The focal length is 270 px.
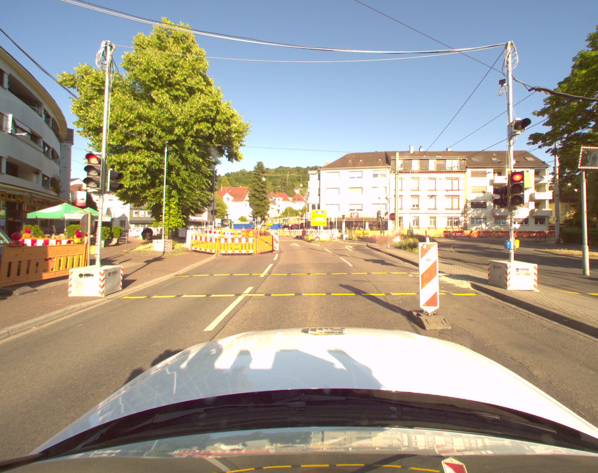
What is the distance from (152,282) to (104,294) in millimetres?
1692

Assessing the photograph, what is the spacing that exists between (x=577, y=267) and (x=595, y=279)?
3226 mm

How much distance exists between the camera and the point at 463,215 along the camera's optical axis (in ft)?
146

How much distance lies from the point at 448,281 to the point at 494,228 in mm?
47085

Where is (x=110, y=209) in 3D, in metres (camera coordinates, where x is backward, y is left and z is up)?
(-66.33, 43.71, 6.36)

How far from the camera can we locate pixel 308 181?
50.9m

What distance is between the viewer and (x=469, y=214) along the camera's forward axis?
4429 centimetres

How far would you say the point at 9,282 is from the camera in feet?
23.0

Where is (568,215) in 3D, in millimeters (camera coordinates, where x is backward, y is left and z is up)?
(-49150, -53755, 4073)

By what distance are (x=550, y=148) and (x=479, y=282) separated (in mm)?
14453

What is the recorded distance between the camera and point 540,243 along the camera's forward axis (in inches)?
960

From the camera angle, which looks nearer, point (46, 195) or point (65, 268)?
point (65, 268)

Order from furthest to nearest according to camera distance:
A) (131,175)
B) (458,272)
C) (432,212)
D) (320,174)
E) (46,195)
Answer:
(320,174) → (432,212) → (46,195) → (131,175) → (458,272)

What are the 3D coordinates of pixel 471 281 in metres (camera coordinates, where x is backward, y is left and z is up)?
(-6.85, -4.64, -1.17)

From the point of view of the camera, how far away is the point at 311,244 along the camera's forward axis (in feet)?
80.7

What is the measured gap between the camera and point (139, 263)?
12155 mm

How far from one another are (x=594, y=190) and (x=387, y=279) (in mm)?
27881

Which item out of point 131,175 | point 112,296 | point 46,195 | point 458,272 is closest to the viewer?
point 112,296

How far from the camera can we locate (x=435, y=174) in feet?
148

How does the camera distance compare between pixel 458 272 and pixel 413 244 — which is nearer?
pixel 458 272

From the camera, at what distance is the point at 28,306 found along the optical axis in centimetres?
563

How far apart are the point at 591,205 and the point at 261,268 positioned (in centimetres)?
3063
